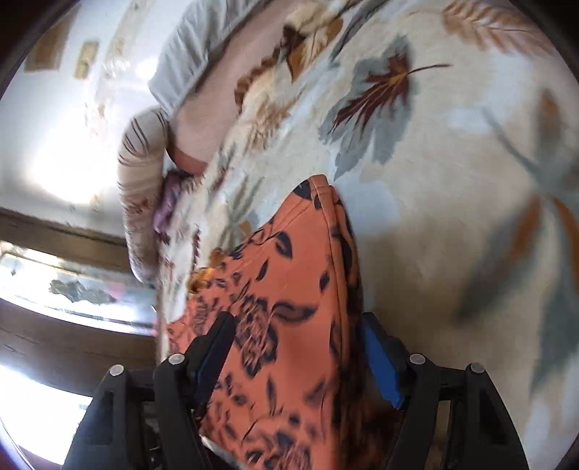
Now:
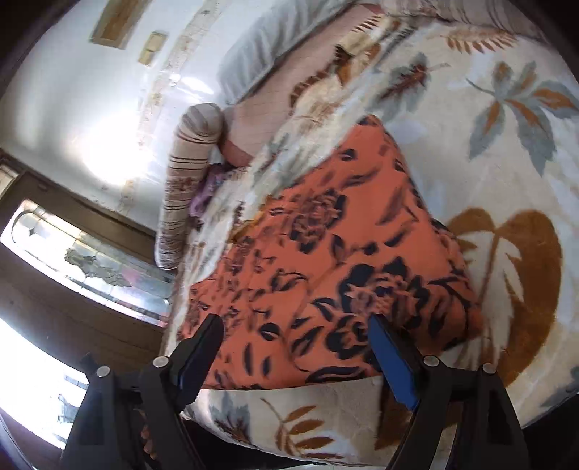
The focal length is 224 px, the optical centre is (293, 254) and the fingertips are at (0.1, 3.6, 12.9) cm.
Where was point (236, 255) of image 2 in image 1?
[197, 311]
